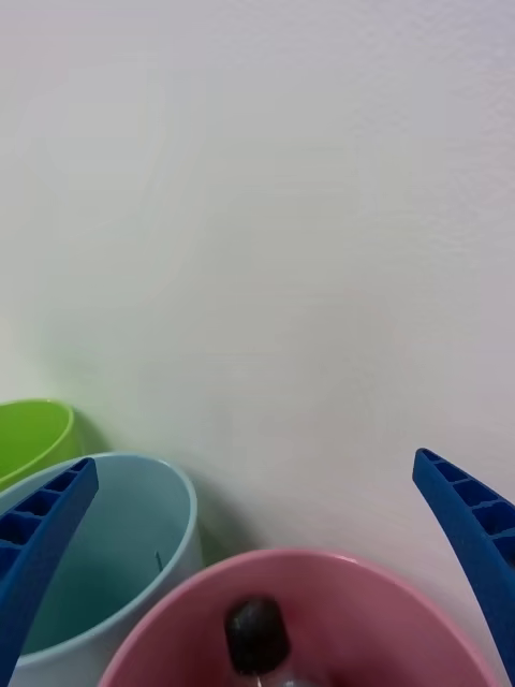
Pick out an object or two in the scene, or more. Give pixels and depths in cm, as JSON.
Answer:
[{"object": "black cap", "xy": [255, 633], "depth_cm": 23.3}]

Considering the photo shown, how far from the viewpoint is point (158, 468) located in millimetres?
322

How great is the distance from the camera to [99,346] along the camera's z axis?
366 millimetres

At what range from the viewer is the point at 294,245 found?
216 mm

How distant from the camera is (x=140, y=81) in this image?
235mm

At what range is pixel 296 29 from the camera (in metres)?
0.178

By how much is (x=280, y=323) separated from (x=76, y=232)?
0.191 meters

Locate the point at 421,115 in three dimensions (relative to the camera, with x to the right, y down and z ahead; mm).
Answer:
(65, -90, 162)

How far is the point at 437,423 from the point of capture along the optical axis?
204mm

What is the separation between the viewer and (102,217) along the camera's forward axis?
300mm

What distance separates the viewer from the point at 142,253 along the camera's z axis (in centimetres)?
28.7

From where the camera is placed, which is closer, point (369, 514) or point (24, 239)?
point (369, 514)

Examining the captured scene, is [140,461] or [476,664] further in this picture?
[140,461]

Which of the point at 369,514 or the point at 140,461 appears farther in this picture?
the point at 140,461

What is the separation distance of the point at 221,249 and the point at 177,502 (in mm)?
187

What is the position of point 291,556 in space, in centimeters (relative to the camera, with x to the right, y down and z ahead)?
(2.1, 11.5, 22.9)

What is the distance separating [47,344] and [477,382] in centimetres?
39.2

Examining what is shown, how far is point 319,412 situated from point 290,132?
0.148m
